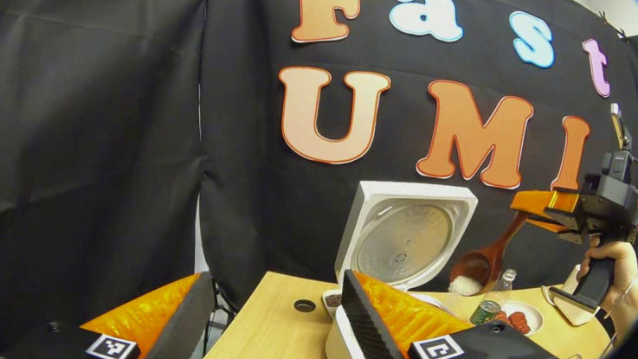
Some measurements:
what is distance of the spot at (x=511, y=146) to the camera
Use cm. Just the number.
70.7

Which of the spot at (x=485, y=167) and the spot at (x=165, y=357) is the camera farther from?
spot at (x=485, y=167)

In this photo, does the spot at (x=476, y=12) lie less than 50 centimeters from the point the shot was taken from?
No.

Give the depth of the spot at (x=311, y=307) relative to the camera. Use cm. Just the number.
67.1

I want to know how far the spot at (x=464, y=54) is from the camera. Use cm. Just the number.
69.0

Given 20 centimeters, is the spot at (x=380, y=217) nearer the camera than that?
No.

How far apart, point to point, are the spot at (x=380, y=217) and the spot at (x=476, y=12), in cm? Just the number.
84.5

